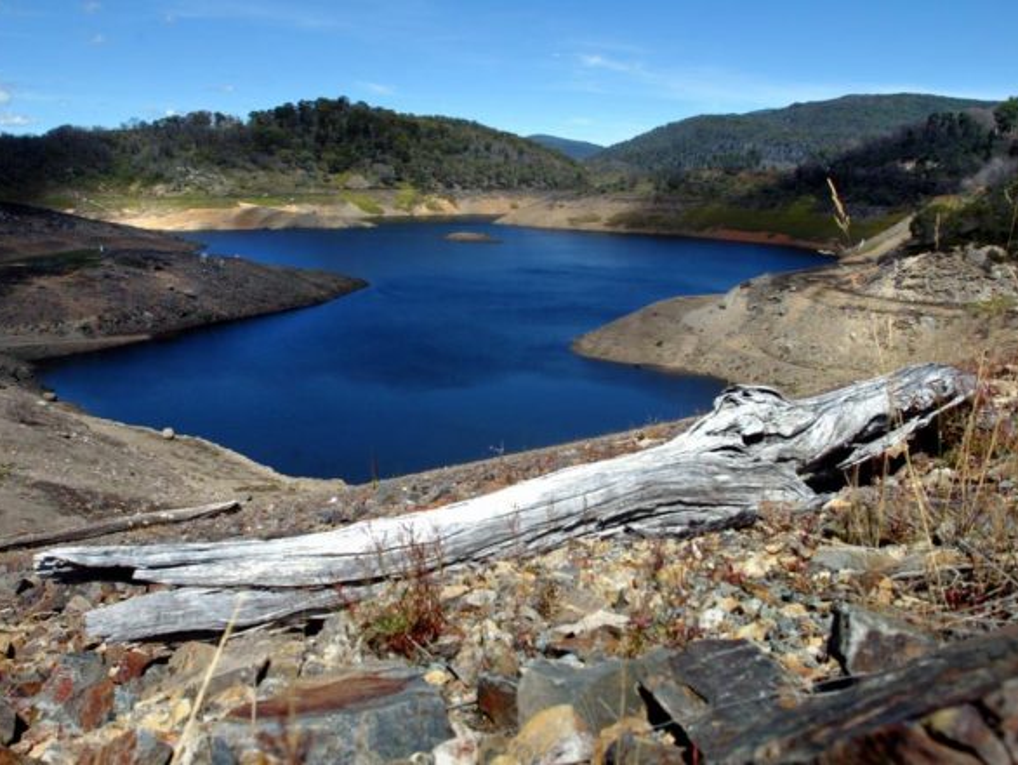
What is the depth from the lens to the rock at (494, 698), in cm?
312.5
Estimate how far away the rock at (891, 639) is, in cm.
274.2
